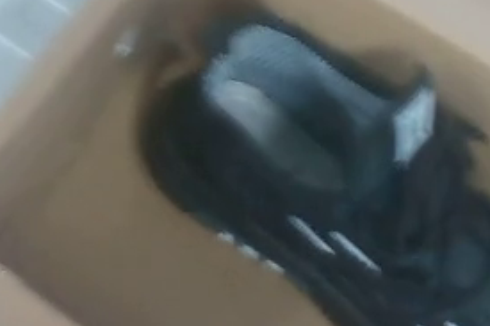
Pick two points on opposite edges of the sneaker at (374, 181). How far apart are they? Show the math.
Physical span ≈ 11.4 cm
Edges: (292, 281), (437, 105)
Span in pixels = √((437 - 292)² + (281 - 105)²) = 228 px
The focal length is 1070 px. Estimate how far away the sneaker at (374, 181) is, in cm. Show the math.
Distance = focal length × physical span / span in pixels = 1070 × 11.4 / 228 = 53.5 cm
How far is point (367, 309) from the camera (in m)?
0.52
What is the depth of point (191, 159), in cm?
56.1
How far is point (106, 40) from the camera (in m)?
0.51
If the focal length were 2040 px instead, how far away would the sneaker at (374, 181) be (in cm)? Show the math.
Distance = focal length × physical span / span in pixels = 2040 × 11.4 / 228 = 102.0 cm
